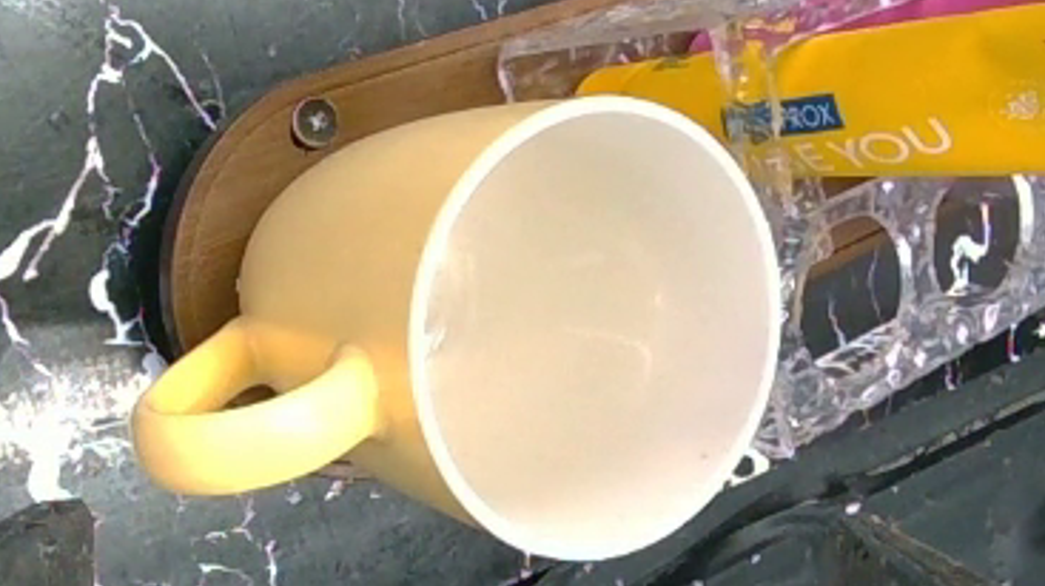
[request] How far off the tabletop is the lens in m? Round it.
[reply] The camera is at 0.30 m.
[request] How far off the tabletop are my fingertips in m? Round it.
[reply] I'd estimate 0.17 m.
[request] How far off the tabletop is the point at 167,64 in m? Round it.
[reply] Its height is 0.00 m.
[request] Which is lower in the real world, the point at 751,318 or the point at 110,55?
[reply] It's the point at 110,55.
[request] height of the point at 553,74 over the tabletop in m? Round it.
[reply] It's 0.04 m up.
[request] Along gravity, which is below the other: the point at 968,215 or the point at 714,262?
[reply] It's the point at 968,215.
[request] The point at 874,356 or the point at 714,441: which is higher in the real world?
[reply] It's the point at 714,441.
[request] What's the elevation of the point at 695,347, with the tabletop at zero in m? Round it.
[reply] It's 0.12 m up.
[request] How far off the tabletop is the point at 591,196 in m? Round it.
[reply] It's 0.11 m up.
